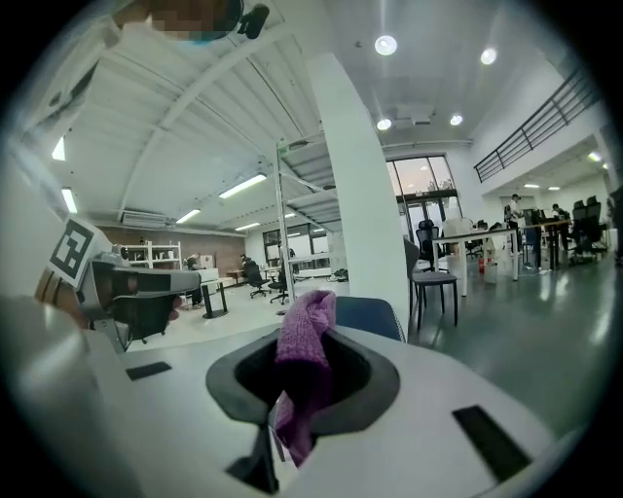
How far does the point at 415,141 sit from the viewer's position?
3.895 metres

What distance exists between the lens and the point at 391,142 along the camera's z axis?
415.9 cm

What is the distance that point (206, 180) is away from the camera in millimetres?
2618

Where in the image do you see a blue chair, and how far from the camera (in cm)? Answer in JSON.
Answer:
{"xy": [367, 312], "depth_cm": 51.7}

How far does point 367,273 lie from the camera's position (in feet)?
2.015

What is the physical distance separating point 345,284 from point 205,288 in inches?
116.92

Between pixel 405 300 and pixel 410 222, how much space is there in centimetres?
551.3

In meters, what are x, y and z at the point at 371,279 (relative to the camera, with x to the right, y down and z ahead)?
(0.273, 0.127, 0.607)

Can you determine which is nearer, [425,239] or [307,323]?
[307,323]

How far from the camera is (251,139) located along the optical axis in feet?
6.203

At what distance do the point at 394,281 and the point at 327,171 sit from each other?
125.7 centimetres

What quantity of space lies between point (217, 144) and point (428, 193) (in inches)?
254.86

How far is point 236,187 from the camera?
254.1 cm

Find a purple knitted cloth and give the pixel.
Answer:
(304,356)

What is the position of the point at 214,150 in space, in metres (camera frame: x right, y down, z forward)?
(-1.558, -1.664, 1.898)

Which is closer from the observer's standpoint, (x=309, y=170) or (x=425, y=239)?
(x=309, y=170)

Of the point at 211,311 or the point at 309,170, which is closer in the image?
the point at 309,170

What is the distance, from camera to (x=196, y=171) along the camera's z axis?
224.4 centimetres

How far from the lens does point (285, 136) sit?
1.953 meters
